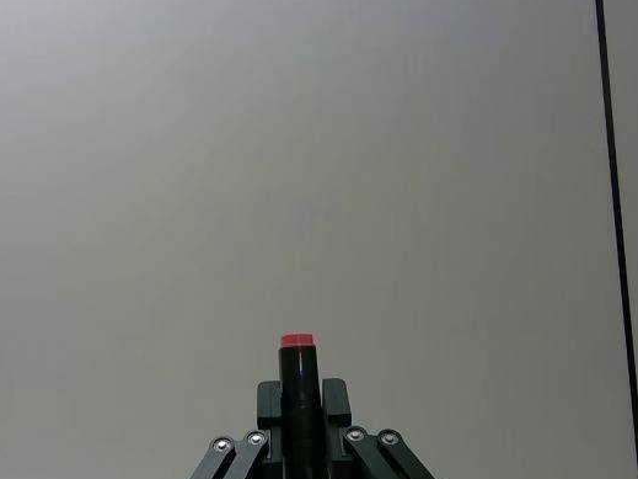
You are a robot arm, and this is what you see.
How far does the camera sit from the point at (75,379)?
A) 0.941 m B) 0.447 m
B
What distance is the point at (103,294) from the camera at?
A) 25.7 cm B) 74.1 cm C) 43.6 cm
C
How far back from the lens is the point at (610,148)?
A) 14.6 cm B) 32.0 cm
B
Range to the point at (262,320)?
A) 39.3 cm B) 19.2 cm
A
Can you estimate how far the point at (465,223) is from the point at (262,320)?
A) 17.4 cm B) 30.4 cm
A
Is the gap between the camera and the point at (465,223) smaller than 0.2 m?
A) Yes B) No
B
